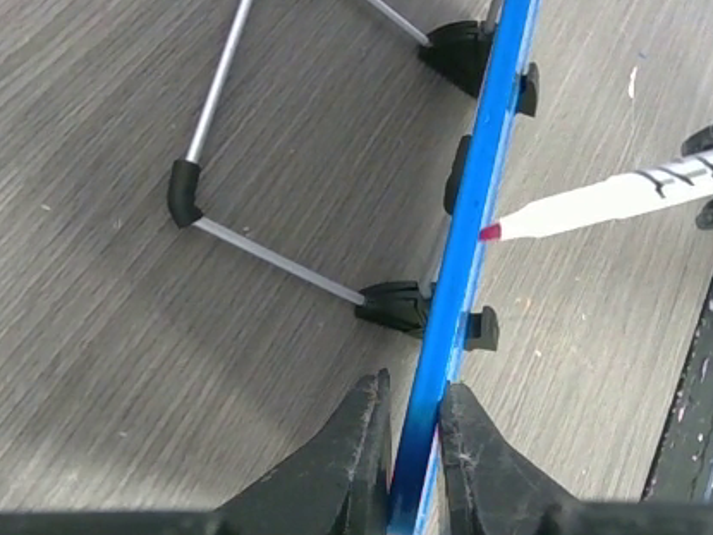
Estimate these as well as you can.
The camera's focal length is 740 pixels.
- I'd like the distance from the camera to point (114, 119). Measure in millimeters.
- Depth: 294 millimeters.
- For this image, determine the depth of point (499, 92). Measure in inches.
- About 6.1 inches from the camera.
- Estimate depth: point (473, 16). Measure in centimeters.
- Looks like 42.7 centimeters.
